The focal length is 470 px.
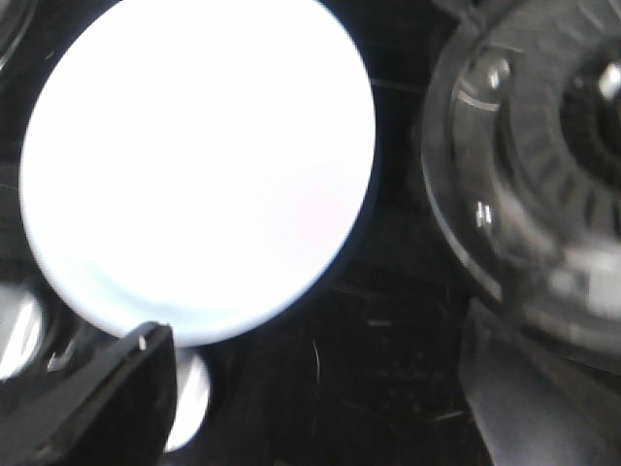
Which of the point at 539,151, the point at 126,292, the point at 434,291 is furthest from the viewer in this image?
the point at 126,292

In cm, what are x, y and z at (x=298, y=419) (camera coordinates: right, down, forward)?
(-0.7, 8.8, 21.3)

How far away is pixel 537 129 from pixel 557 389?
131 millimetres

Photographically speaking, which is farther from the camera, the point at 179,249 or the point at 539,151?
the point at 179,249

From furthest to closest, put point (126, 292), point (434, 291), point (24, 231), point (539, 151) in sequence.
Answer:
point (24, 231), point (126, 292), point (434, 291), point (539, 151)

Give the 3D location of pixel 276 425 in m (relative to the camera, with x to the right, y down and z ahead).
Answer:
(-0.017, 0.091, 0.215)

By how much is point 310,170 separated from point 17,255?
0.578ft

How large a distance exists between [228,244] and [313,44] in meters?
0.111

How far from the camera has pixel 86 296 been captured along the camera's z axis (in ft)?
0.777

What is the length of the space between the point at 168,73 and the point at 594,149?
21.6cm

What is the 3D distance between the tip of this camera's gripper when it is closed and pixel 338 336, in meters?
0.102

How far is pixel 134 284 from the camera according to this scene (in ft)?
0.787

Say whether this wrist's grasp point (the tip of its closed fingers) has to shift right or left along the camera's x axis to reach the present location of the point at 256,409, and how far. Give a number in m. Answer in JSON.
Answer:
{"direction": "left", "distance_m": 0.027}

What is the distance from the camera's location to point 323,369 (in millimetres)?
215

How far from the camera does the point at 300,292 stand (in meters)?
0.209

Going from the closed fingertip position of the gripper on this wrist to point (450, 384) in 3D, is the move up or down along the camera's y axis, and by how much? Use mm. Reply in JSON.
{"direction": "down", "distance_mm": 37}

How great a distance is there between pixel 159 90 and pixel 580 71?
0.209m

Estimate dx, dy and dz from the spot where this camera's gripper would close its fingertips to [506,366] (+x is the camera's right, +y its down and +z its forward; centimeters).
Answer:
(3.6, -0.4, -2.5)

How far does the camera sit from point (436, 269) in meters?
0.213

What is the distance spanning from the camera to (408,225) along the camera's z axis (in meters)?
0.221

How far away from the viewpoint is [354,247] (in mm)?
225

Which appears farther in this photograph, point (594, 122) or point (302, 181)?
point (302, 181)

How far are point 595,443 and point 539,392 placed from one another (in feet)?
0.053

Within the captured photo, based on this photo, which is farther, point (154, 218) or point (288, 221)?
point (154, 218)

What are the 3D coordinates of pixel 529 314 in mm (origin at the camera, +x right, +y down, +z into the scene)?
(88, 37, 195)

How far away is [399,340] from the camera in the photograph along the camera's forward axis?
21.1 centimetres

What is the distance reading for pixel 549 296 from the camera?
19.1cm
